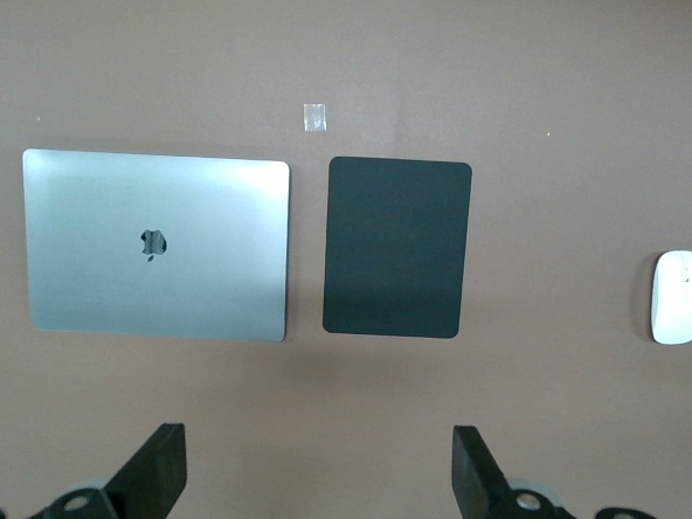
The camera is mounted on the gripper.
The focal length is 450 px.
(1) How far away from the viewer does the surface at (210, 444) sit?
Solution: about 22.4 in
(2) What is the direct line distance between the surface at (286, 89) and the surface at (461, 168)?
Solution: about 8.5 in
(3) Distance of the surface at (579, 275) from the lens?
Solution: about 21.1 in
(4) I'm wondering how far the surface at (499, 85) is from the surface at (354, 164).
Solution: about 7.2 in
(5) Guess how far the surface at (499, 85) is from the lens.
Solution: about 19.9 in
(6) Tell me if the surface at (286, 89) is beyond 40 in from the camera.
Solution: no
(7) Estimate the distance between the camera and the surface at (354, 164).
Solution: about 20.4 in
